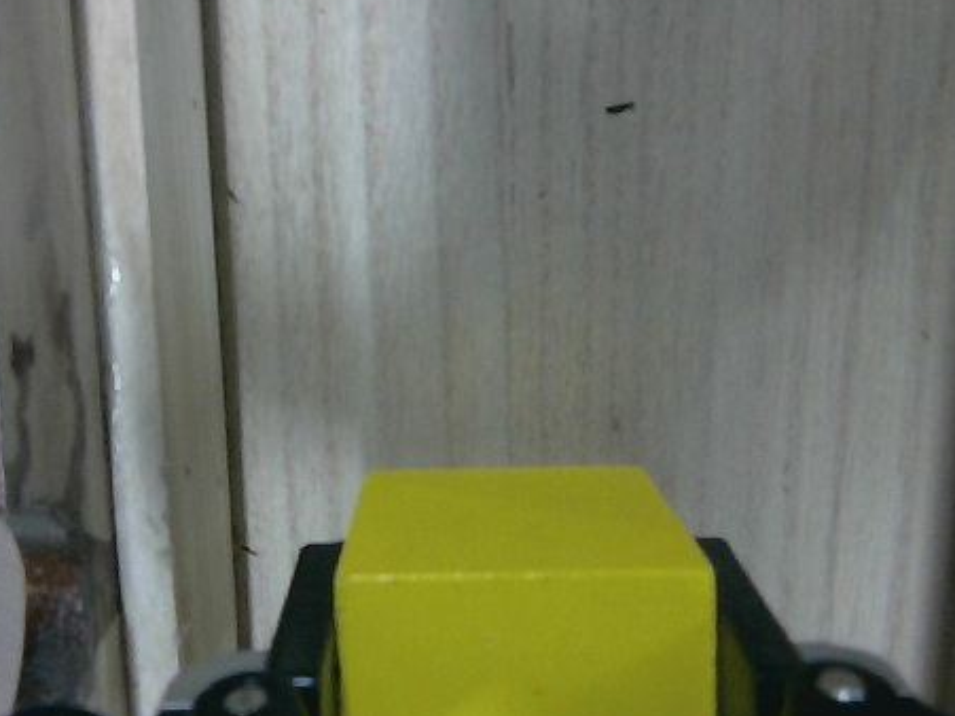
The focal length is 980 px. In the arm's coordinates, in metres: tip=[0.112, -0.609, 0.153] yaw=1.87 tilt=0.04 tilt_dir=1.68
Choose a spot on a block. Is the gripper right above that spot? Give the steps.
Block: pixel (521, 606)
Where the gripper would land: (511, 593)
Error right in the picture: about -0.002 m
Error up in the picture: about 0.014 m
Picture right, in the arm's axes = (cos(yaw), sin(yaw)) = (cos(1.87), sin(1.87)) = (-0.295, 0.956)
Picture up, in the arm's axes = (-sin(yaw), cos(yaw)) = (-0.956, -0.295)
Move = error right * picture right + error up * picture up = -0.002 * (-0.295, 0.956) + 0.014 * (-0.956, -0.295) = (-0.013, -0.006) m
Goal = tip + move = (0.112, -0.609) + (-0.013, -0.006) = (0.099, -0.615) m
Distance to move = sqrt((-0.013)^2 + (-0.006)^2) = 0.014 m
Lined up (within 0.02 m)? 0.014 < 0.02, so yes
